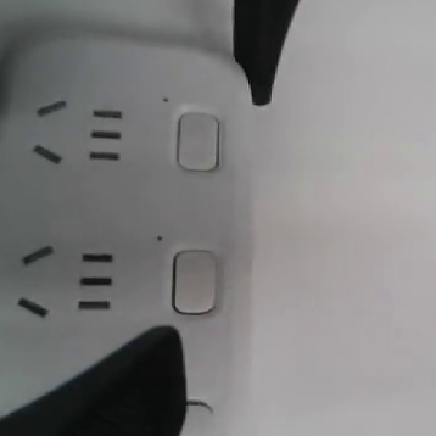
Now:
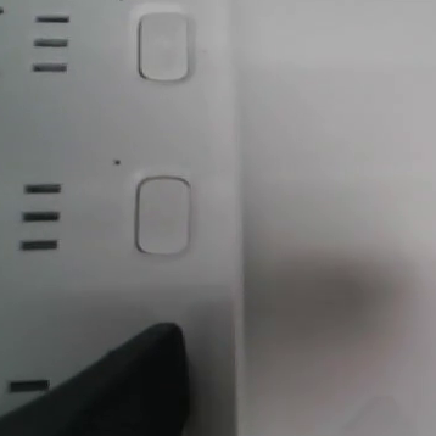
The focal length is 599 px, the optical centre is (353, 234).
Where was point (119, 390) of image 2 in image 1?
on the gripper
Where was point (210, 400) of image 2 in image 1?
on the gripper
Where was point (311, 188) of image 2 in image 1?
[304, 401]
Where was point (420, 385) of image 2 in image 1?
out of view
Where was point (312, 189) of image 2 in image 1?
[305, 402]
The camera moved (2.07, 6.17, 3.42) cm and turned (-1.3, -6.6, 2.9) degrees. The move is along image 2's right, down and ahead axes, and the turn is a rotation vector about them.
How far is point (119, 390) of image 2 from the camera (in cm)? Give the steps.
In image 1: it moves with the camera, so can't triangulate
Depth by eye: about 9.0 cm
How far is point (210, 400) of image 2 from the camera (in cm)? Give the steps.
In image 1: it moves with the camera, so can't triangulate
Depth by eye: about 11.9 cm
